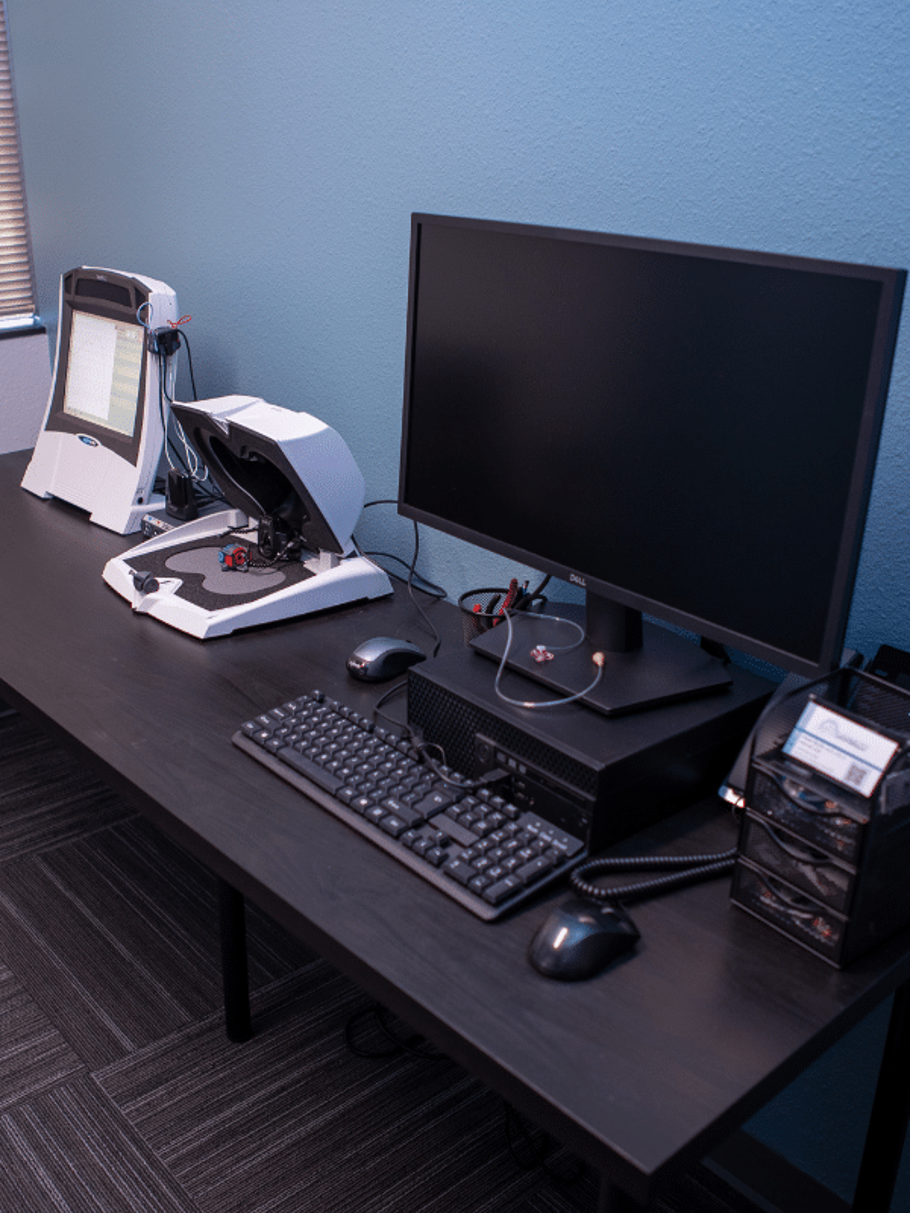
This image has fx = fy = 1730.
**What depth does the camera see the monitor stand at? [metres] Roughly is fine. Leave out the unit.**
1.7

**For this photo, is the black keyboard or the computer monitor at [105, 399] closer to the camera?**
black keyboard

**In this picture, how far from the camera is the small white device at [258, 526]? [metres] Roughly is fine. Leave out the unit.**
2.1

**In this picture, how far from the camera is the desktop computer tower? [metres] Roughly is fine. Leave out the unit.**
1.6

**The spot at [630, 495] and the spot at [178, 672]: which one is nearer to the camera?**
spot at [630, 495]

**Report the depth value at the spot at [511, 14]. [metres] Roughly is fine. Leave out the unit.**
1.9

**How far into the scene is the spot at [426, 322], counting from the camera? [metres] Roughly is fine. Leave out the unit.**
1.8

